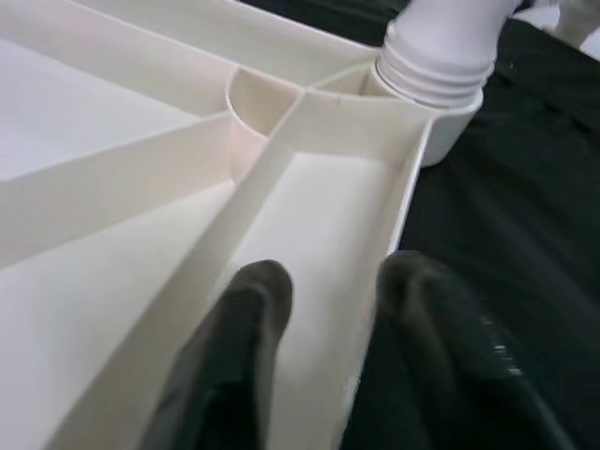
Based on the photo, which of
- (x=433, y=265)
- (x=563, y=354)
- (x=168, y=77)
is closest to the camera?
(x=433, y=265)

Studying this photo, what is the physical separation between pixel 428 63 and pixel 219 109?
100 mm

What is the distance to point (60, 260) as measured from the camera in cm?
14.6

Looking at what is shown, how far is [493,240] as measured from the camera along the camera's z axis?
166 millimetres

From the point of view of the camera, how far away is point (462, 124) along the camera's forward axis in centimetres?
18.0

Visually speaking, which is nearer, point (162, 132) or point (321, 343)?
point (321, 343)

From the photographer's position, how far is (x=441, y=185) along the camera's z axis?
0.607 ft

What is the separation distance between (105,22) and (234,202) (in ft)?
0.387

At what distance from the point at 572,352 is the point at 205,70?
0.626 feet

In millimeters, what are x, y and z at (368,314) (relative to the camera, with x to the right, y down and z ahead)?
(18, 26, 108)

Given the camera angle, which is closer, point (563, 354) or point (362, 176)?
point (563, 354)

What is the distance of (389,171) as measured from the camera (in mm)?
197

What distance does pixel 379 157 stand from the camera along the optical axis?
198 millimetres

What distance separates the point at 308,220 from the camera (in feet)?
0.568

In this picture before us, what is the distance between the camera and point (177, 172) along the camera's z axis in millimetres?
161

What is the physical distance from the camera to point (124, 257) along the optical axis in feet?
0.488

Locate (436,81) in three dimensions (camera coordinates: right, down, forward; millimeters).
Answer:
(57, -63, 165)

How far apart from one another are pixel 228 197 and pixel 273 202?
0.035 meters

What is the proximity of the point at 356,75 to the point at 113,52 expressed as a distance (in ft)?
0.407

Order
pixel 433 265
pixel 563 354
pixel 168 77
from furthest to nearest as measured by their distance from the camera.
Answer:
pixel 168 77
pixel 563 354
pixel 433 265

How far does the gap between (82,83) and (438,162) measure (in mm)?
195

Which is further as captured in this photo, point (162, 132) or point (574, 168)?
point (574, 168)

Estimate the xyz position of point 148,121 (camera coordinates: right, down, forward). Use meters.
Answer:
(-0.077, -0.051, 0.186)
